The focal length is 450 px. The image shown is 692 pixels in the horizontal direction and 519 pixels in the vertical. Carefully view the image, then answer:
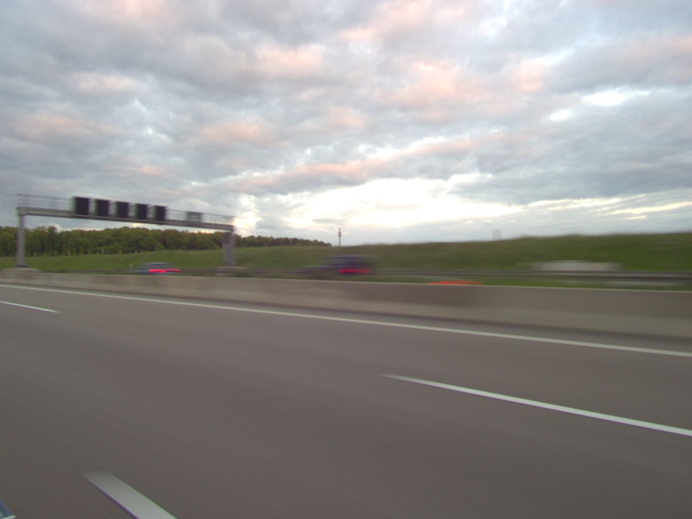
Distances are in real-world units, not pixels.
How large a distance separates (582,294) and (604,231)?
88.2ft

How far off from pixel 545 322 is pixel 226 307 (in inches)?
366

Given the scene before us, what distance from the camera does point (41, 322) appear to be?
11.1m

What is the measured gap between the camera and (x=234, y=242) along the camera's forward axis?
50.8 meters

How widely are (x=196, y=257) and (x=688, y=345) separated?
193 feet

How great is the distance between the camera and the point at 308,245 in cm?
5148

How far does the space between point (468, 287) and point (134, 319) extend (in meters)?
8.45

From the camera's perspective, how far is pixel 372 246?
4596 cm

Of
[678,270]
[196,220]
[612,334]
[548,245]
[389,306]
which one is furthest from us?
[196,220]

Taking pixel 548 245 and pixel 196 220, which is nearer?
pixel 548 245

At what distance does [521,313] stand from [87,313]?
1170 centimetres

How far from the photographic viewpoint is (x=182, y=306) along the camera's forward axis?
1478 cm

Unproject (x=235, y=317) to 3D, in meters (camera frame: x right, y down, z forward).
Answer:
(-2.87, 1.48, 11.60)

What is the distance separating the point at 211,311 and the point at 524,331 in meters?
8.50

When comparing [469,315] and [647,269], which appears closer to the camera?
[469,315]

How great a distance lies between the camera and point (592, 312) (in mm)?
8733

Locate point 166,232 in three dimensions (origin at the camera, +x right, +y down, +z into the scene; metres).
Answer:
(-17.78, -2.60, 43.77)

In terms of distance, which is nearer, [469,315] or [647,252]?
[469,315]

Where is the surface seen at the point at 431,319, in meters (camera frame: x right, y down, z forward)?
(1.98, 1.35, 10.63)

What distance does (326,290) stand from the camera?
42.6 feet

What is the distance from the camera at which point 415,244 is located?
40.8 meters

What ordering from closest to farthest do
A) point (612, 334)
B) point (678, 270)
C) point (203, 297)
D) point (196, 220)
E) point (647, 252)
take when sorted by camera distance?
1. point (612, 334)
2. point (203, 297)
3. point (678, 270)
4. point (647, 252)
5. point (196, 220)

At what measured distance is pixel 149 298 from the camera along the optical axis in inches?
718
